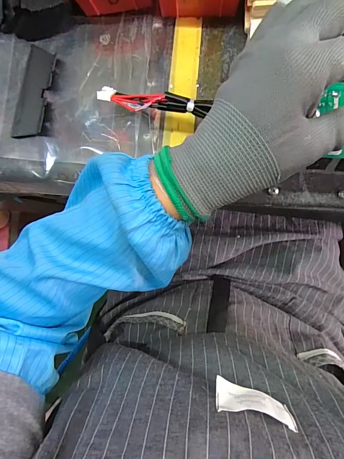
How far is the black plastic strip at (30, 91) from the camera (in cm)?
34.2
